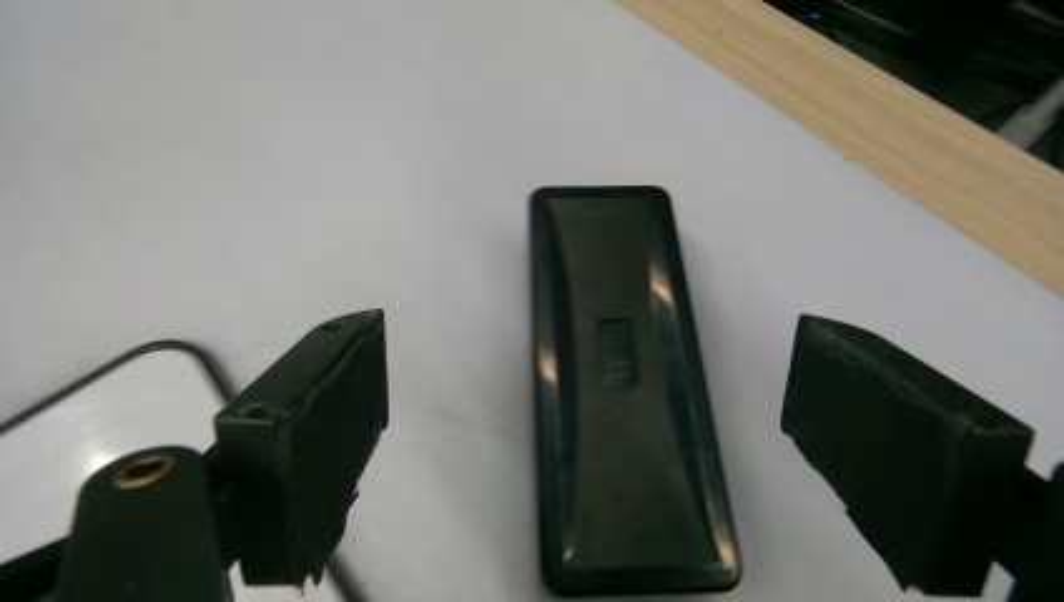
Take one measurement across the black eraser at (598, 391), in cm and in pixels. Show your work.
True size ≈ 4.8 cm
Edges: (536, 394), (707, 387)
Size in pixels = sqrt((707 - 536)^2 + (394 - 387)^2) = 171 px
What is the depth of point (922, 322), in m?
0.195
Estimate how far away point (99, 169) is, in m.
0.231
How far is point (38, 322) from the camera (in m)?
0.194
